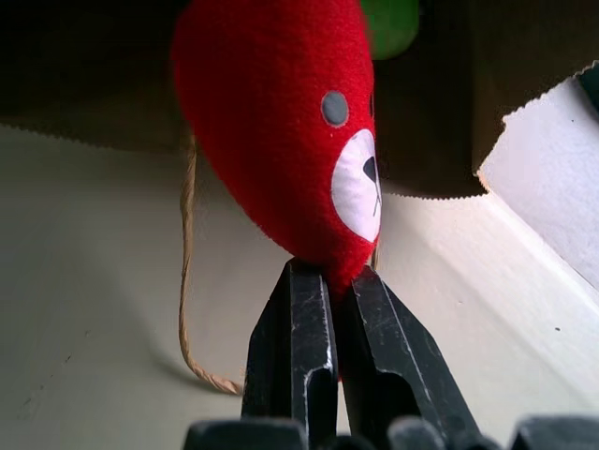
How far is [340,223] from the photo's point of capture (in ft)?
0.243

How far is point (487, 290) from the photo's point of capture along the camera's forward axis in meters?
0.187

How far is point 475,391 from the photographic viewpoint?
0.553 ft

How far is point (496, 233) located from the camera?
198 mm

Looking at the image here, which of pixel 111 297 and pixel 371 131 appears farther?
pixel 111 297

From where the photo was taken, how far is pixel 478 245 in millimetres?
193

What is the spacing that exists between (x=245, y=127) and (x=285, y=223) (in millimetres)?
20

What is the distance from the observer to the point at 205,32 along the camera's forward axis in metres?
0.068

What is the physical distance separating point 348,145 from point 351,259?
0.023 meters

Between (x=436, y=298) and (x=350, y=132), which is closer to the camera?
(x=350, y=132)

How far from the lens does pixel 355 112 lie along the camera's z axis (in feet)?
0.246

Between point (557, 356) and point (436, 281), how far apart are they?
0.247ft

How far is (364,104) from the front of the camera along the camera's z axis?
7.7cm

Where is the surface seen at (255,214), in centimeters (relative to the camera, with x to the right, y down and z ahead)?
(-0.8, -0.2, 7.9)

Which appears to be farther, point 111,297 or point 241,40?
point 111,297

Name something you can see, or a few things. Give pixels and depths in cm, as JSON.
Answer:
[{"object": "red chili plush", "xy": [282, 123], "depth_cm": 6.9}]

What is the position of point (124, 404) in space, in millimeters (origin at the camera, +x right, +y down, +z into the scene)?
(-63, 67, 137)
